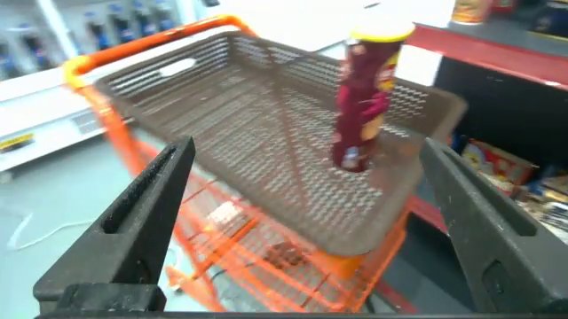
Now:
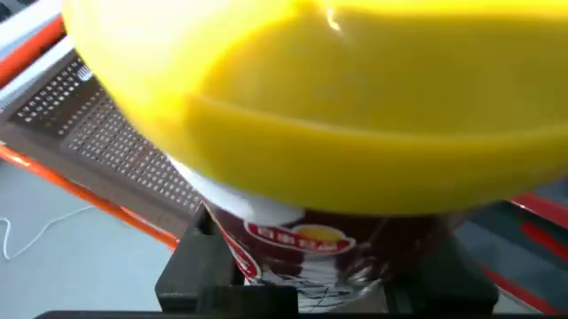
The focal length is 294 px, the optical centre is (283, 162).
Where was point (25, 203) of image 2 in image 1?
[50, 205]
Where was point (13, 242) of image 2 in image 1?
[24, 236]
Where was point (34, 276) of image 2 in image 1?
[26, 273]
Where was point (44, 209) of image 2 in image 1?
[64, 214]
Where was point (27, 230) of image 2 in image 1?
[41, 229]
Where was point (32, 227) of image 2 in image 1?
[46, 227]
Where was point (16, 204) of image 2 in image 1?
[42, 204]
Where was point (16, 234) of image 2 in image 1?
[29, 230]
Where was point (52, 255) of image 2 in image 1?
[52, 257]
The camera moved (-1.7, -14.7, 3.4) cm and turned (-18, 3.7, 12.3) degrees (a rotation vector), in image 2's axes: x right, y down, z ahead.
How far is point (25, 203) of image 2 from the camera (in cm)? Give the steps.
Same point in image 1: (50, 205)
Lens distortion: small
Corrected for the turn = (50, 205) rotated by (18, -3.7, -12.3) degrees = (29, 165)
Parallax in y = 165 - 203 = -38 px
Pixels from centre = 165 - 162 = 3 px
Depth = (focal length × move down - pixels from centre × move ahead) / parallax = (294 × (-14.7) - 3 × 3.4) / (-38) = (-4321.8 - 10.2) / (-38) = -4332 / (-38) = 114.0 cm
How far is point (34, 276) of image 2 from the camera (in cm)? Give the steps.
Same point in image 1: (26, 273)
Lens distortion: small
Corrected for the turn = (26, 273) rotated by (18, -3.7, -12.3) degrees = (36, 231)
Parallax in y = 231 - 276 = -45 px
Pixels from centre = 231 - 162 = 69 px
Depth = (focal length × move down - pixels from centre × move ahead) / parallax = (294 × (-14.7) - 69 × 3.4) / (-45) = (-4321.8 - 234.6) / (-45) = -4556.4 / (-45) = 101.3 cm
